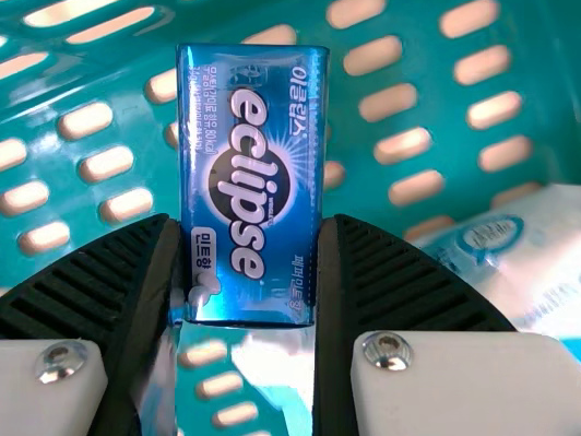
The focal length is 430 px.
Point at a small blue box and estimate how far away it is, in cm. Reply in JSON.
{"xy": [251, 102], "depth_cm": 10.9}
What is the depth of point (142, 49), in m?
0.151
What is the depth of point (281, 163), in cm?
11.2
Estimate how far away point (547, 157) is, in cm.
16.8
